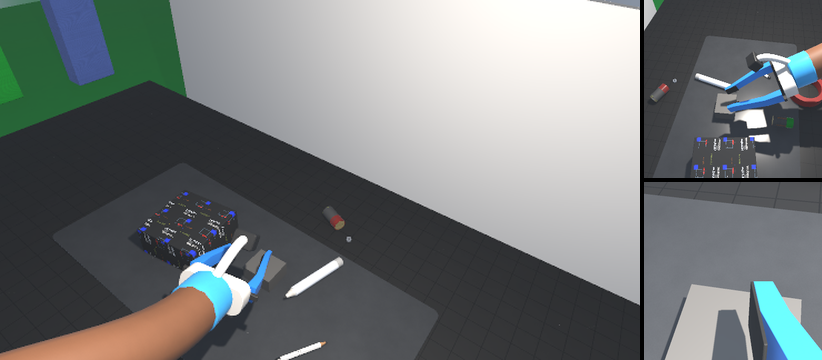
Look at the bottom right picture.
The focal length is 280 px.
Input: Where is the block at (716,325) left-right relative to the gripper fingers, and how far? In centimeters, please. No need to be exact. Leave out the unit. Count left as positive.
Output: -1
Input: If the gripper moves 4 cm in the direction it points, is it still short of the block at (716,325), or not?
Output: nope
